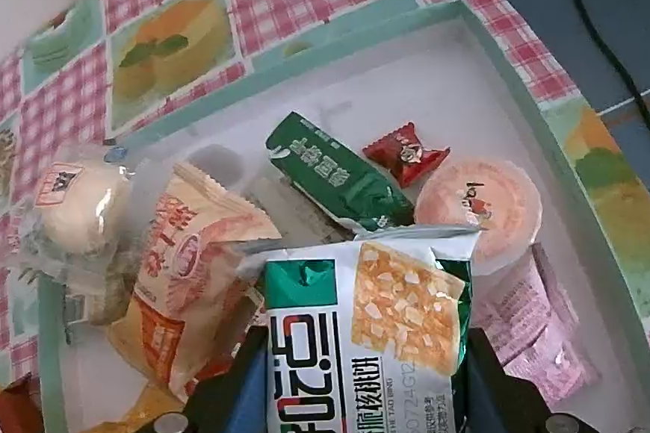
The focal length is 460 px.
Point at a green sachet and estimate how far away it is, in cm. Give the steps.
Position in the image: (346, 176)
Opposite edges: (319, 207), (359, 155)
Size in pixels = √((359 - 319)² + (207 - 155)²) = 66 px
True size ≈ 2.6 cm
Distance = focal length × true size / size in pixels = 460 × 2.6 / 66 = 18.1 cm
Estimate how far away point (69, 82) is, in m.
0.352
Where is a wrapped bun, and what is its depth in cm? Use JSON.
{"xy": [84, 206], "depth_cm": 21.0}
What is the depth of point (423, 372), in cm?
10.6
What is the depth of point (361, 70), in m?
0.256
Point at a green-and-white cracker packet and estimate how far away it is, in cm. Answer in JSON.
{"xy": [376, 333], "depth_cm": 10.9}
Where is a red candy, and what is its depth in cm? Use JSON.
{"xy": [406, 154], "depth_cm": 21.2}
